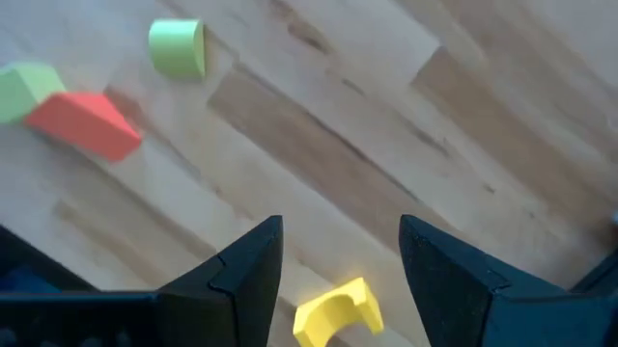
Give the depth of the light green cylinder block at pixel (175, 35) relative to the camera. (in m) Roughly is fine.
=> 0.19 m, roughly.
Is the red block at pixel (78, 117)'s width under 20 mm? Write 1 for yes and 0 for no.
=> 0
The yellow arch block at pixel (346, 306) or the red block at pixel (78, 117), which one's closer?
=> That's the red block.
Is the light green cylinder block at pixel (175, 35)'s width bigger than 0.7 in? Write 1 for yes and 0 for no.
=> 1
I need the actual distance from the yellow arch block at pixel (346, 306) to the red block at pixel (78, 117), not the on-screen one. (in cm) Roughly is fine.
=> Approximately 23 cm.
